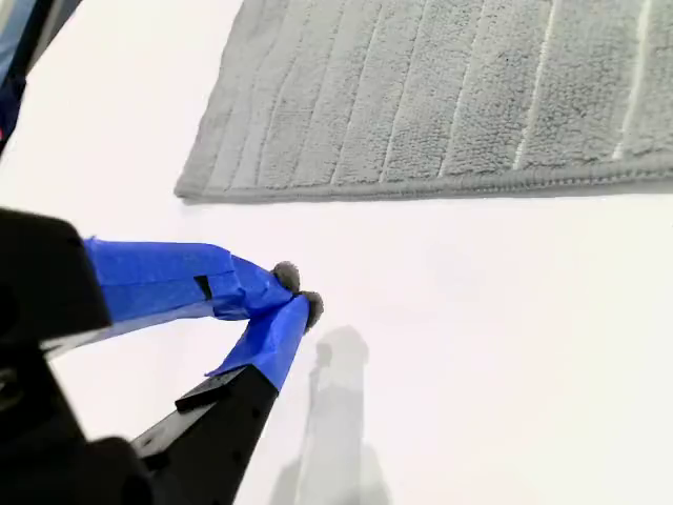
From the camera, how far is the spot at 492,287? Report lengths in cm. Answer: The spot at 492,287 sits about 13.5 cm away.
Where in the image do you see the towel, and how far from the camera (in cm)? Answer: 452,84, 16.4 cm
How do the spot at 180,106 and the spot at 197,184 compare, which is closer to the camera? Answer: The spot at 197,184 is closest.
